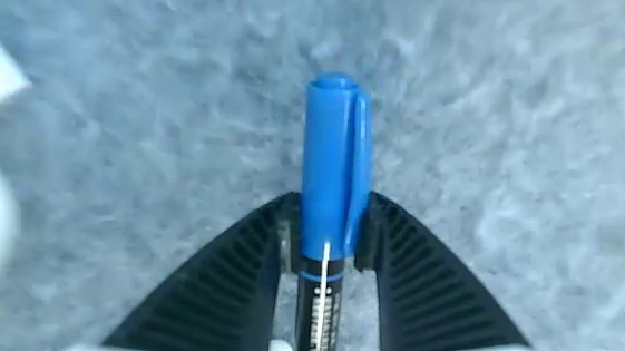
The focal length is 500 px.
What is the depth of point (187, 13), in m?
0.126
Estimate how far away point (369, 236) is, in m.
0.115
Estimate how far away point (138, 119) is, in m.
0.134
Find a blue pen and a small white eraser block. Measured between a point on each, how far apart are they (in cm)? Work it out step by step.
Blue pen: pixel (337, 149), depth ≈ 11.5 cm
Small white eraser block: pixel (2, 79), depth ≈ 12.0 cm
Offset across the image ≈ 8.1 cm
Depth offset = 12.0 − 11.5 = 0.5 cm
Straight-line distance = √(offset across the image² + depth offset²) = √(8.1² + 0.5²) = 8.1 cm
